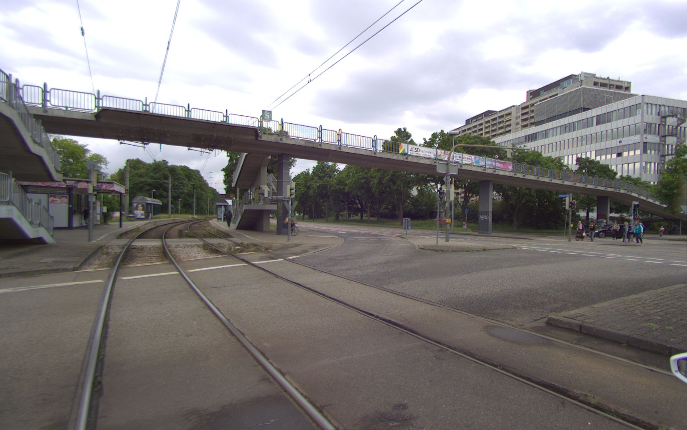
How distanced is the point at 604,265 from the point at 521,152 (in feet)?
132

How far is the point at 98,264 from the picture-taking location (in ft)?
33.9

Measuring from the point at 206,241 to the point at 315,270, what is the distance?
36.0 ft

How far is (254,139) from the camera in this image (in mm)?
21533

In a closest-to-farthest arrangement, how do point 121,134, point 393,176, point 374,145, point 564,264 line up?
point 564,264 → point 121,134 → point 374,145 → point 393,176

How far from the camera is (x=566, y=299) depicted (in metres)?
6.46

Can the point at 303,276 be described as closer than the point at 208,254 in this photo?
Yes

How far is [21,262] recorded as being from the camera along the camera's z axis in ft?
29.3

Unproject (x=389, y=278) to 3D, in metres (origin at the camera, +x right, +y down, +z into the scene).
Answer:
(1.03, 1.39, 8.38)

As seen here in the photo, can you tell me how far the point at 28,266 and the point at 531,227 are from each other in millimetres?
53940

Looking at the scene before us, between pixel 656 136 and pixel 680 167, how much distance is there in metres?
53.4

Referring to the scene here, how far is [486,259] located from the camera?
36.8ft

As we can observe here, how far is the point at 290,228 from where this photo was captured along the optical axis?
22.8m

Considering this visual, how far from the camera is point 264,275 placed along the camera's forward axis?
859 cm

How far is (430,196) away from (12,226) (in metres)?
62.6

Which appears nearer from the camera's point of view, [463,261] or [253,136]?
[463,261]

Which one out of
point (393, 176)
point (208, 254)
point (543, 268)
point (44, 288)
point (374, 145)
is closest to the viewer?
point (44, 288)

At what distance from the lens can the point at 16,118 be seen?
1107 centimetres

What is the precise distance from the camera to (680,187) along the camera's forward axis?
104 feet

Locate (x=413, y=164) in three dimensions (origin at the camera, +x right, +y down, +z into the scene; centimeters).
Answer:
(541, -406, 2815)

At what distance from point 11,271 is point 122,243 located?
8119mm

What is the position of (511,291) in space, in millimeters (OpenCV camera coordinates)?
(3287, 1407, 7006)

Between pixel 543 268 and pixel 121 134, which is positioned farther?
pixel 121 134
